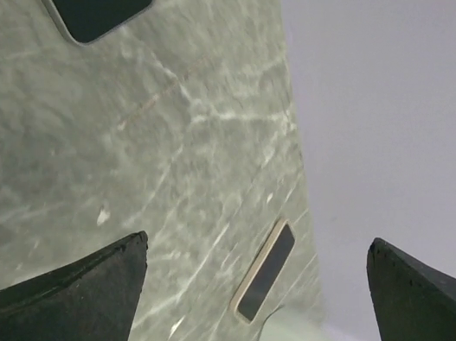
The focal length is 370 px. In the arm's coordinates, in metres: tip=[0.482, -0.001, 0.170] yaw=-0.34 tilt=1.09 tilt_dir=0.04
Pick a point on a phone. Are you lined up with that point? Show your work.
Phone: pixel (268, 263)
Going straight down, the gripper lands at: (28, 158)
Gap right in the picture ≈ 0.249 m
Gap up in the picture ≈ -0.260 m
Picture right, in the arm's axes = (cos(yaw), sin(yaw)) = (cos(-0.34), sin(-0.34)) = (0.943, -0.333)
Picture up, in the arm's axes = (-sin(yaw), cos(yaw)) = (0.333, 0.943)
Move = gap right · picture right + gap up · picture up = 0.249 · (0.943, -0.333) + (-0.260) · (0.333, 0.943) = (0.148, -0.328) m
New position = tip + move = (0.482, -0.001) + (0.148, -0.328) = (0.630, -0.329) m
Distance to move = √(0.148² + (-0.328)²) = 0.360 m
Lined up (within 0.02 m)? 0.360 ≥ 0.02, so no
